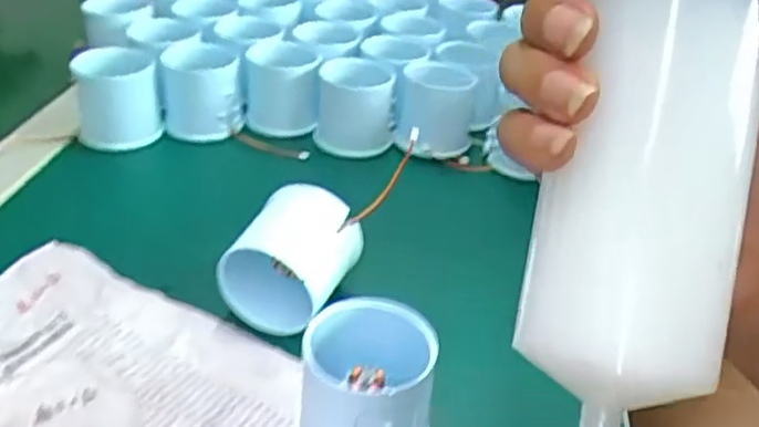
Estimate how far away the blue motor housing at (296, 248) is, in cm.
35.3
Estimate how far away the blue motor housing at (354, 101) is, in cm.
50.7
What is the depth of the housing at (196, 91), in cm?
51.1
